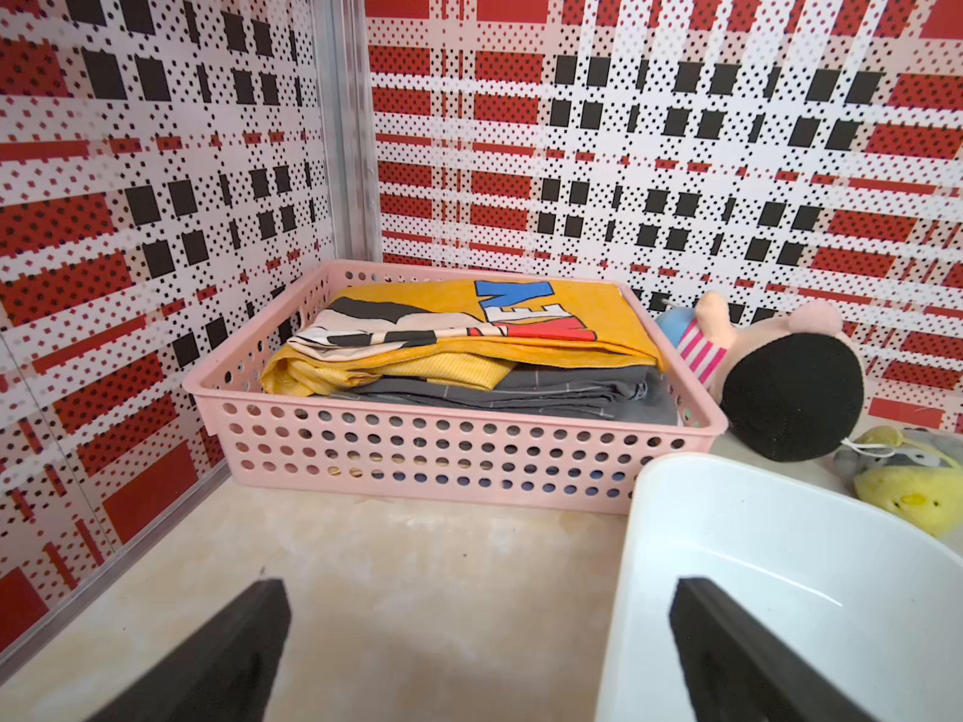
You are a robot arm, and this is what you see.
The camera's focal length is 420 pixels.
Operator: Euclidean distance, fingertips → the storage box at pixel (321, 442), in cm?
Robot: Approximately 20.5 cm
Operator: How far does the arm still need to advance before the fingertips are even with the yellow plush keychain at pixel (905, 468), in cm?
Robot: Approximately 16.8 cm
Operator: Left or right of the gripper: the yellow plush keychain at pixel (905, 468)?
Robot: Right
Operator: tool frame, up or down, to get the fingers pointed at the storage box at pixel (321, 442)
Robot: Down
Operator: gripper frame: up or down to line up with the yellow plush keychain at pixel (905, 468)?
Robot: Down
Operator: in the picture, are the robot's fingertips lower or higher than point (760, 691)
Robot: Higher
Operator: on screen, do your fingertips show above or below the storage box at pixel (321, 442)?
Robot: Below
